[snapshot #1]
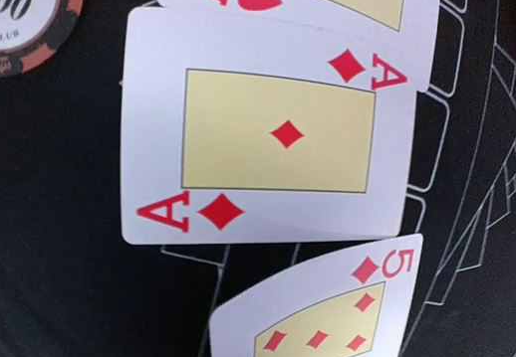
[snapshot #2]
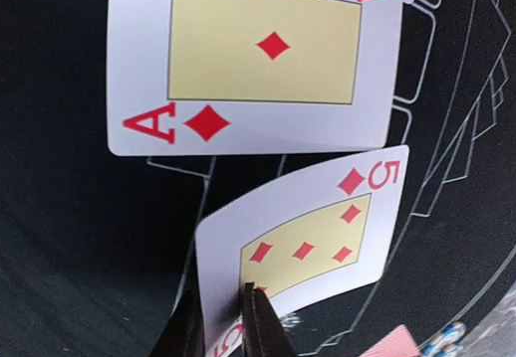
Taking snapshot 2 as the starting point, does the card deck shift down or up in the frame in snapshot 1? down
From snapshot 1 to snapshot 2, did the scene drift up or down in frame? up
